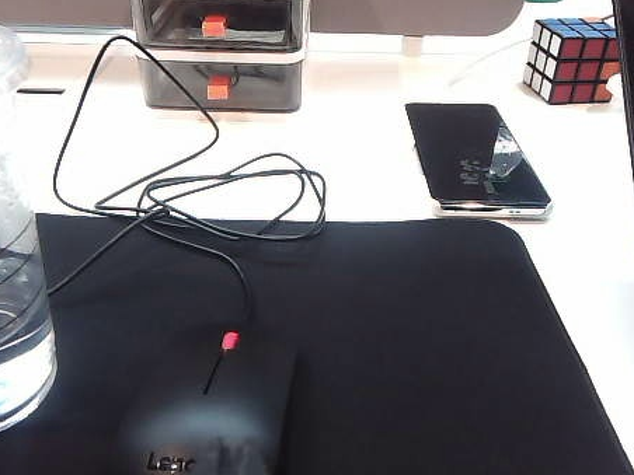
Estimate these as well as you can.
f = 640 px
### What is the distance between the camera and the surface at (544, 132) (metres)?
0.509 m

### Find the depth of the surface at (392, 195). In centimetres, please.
42.2 cm

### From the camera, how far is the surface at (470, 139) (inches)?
18.8 in

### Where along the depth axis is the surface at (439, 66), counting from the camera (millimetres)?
627 mm

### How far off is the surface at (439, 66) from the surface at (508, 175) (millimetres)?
232 mm

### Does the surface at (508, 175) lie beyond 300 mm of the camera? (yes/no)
yes

